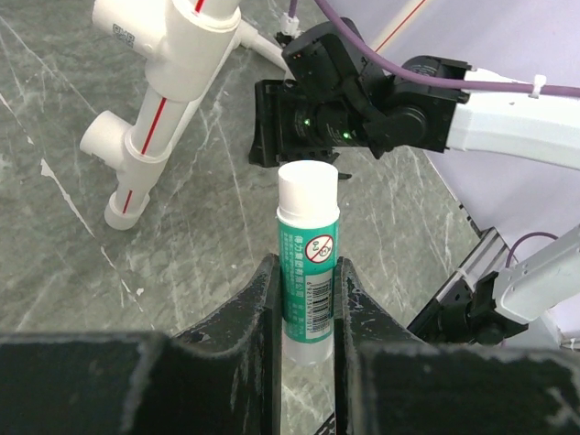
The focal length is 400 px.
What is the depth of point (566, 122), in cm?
31.4
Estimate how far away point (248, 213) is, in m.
0.536
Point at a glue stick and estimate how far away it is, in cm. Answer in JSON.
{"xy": [308, 225], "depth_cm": 11.6}
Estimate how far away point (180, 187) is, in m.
0.497
